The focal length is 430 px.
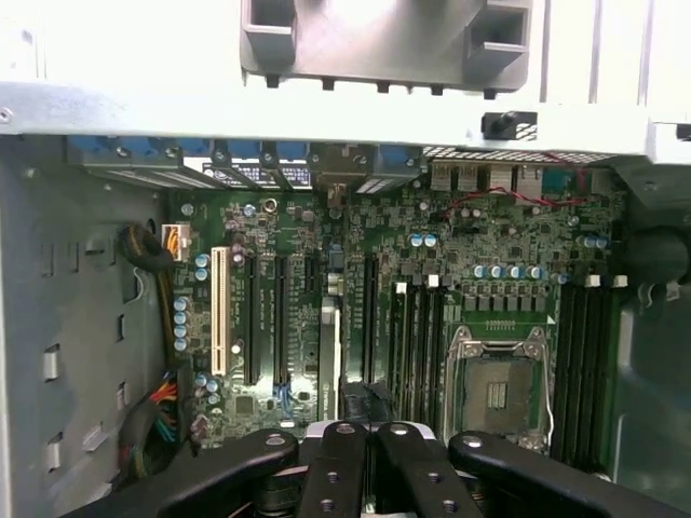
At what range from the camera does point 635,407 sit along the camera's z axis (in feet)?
0.98

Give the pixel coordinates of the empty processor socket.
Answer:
[497,378]

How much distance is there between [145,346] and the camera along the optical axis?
26.4cm

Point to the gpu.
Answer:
[326,357]

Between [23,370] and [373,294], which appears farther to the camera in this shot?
[373,294]

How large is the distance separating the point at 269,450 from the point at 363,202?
218 mm

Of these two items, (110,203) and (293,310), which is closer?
(110,203)

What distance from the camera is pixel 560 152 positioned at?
5.91 inches

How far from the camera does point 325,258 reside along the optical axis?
0.967 feet

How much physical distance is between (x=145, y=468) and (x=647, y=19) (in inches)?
17.98

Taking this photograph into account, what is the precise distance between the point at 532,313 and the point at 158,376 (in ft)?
0.87

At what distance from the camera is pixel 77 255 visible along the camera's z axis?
19.0 centimetres

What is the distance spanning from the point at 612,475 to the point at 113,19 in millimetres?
487

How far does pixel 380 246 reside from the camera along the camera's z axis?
29.7 centimetres

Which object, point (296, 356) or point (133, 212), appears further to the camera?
point (296, 356)

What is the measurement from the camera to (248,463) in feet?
0.30

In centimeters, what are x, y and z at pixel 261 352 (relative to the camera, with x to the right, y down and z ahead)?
(-5.8, 6.2, 29.7)

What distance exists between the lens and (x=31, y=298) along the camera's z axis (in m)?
0.16

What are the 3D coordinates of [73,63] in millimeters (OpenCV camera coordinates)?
(-188, -139, 291)
